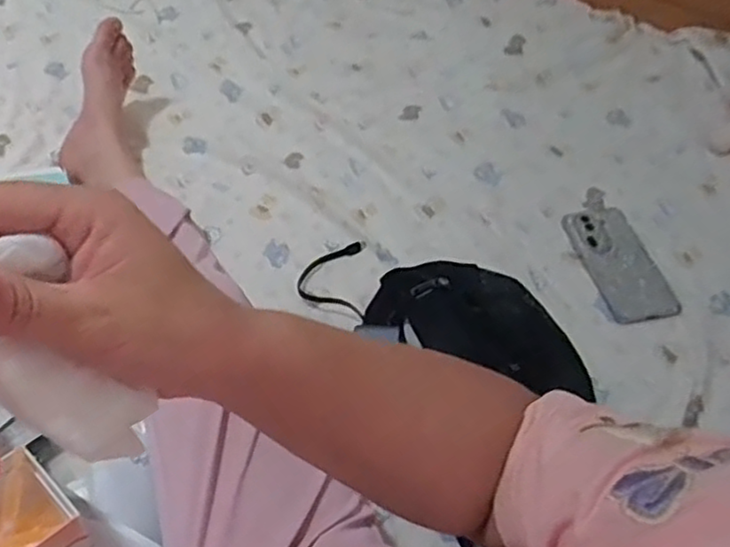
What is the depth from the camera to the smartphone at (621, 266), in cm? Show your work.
Edge pixels: (588, 208), (652, 320)
Actual size across the view ≈ 15.8 cm
Size in pixels = √((652 - 588)² + (320 - 208)²) = 129 px
Focal length ≈ 690 px
Depth = focal length · actual size / size in pixels = 690 · 15.8 / 129 = 84.5 cm
